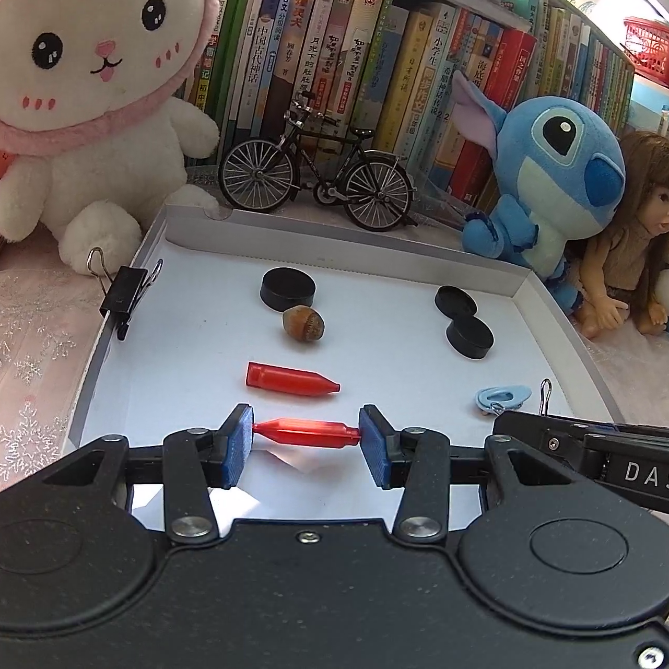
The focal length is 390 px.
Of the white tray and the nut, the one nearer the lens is the nut.
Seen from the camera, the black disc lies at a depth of 23.5 cm.
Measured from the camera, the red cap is 15.5 cm away.
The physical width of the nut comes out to 2.2 cm.
